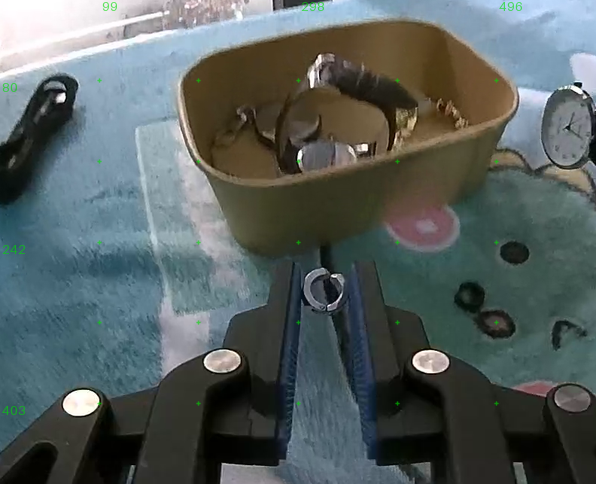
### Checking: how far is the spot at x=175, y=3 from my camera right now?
142.1 cm

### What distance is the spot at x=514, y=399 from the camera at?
7.4 cm

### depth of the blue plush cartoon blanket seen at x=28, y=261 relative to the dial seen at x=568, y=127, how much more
4.7 cm

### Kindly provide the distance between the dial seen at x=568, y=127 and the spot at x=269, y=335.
15.2 cm

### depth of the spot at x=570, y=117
16.4 cm

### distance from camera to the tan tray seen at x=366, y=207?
20.2 cm

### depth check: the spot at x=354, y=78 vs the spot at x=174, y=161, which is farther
the spot at x=174, y=161

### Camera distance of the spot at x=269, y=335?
9.4 cm

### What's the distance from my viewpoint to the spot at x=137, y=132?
27.7 cm

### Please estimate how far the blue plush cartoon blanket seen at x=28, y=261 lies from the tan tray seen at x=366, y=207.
17.3 cm

